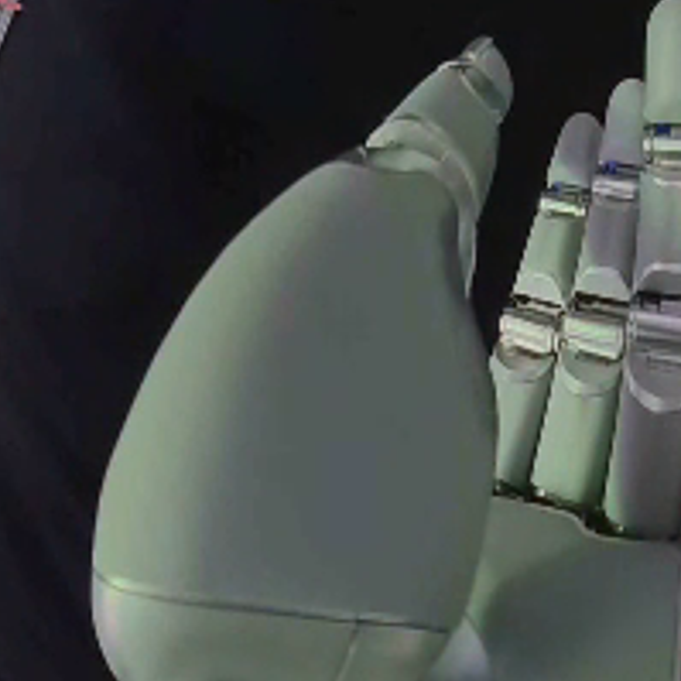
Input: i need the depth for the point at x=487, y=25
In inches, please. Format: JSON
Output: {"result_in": 21.7}
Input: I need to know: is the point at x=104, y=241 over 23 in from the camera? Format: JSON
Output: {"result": true}
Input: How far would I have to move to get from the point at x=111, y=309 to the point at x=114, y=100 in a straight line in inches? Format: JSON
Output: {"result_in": 12.5}
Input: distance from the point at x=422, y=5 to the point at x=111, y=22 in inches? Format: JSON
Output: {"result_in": 26.2}
